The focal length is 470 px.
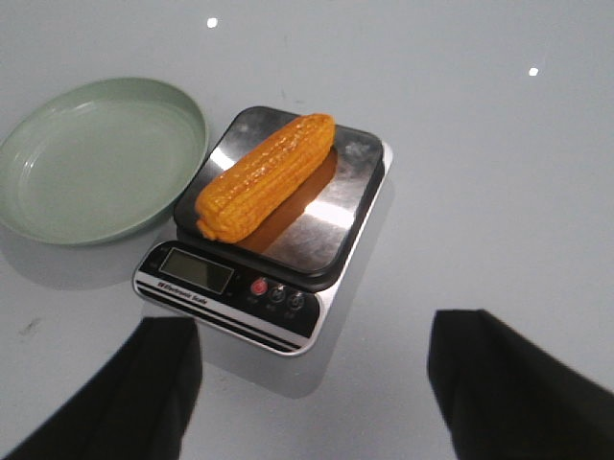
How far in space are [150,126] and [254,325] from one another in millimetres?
244

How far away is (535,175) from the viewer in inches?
15.88

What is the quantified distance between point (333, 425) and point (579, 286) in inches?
8.03

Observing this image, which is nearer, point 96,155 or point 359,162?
point 359,162

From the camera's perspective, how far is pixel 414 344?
0.33 m

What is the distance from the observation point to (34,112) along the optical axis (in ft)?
1.50

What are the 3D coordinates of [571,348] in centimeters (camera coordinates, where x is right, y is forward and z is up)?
(18.1, 32.2, -8.8)

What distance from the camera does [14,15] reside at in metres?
0.62

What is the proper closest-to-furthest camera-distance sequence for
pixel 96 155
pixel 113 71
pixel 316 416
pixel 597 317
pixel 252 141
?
1. pixel 316 416
2. pixel 597 317
3. pixel 252 141
4. pixel 96 155
5. pixel 113 71

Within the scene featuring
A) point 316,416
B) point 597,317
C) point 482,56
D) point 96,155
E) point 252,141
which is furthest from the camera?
point 482,56

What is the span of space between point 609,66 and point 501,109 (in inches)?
5.00

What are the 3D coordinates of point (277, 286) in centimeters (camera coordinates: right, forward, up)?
(-1.9, 33.9, -4.8)

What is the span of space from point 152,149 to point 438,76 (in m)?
0.29

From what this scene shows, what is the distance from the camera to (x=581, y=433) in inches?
2.75

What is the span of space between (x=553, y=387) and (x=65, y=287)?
38.3 centimetres

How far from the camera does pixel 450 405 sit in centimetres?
10.1

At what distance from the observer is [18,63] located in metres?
0.55

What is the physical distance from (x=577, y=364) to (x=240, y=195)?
25.1 cm

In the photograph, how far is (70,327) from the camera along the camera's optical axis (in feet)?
1.19

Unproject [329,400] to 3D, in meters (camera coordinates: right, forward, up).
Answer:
(0.017, 0.317, -0.121)

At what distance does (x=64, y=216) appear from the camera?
0.41 metres

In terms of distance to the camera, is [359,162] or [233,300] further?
[359,162]

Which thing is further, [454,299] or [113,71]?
[113,71]
